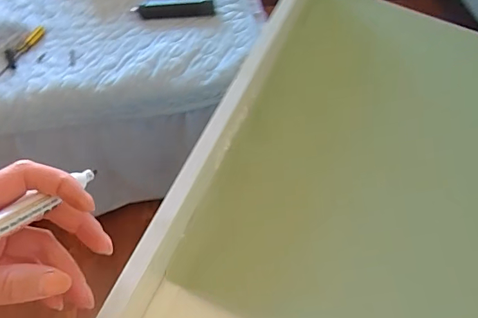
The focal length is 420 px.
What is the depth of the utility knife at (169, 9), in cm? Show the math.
Edge pixels: (133, 11), (215, 7)
Real size parallel to the image plane ≈ 17.2 cm
Size in the image = √((215 - 133)² + (11 - 7)²) = 82 px
Depth = focal length · real size / size in the image = 420 · 17.2 / 82 = 88.1 cm
